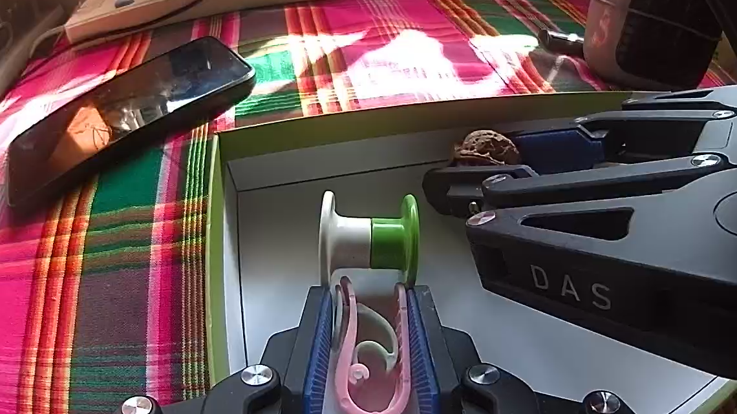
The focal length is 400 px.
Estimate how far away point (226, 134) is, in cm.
14.2
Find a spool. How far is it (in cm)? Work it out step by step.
Position in the image: (347, 241)
Opposite edges: (318, 237), (418, 238)
Span in pixels = sqrt((418 - 318)^2 + (238 - 237)^2) = 100 px
Actual span ≈ 3.0 cm
Depth = focal length * actual span / span in pixels = 400 * 3.0 / 100 = 12.0 cm
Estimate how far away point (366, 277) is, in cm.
14.4
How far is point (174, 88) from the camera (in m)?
0.20
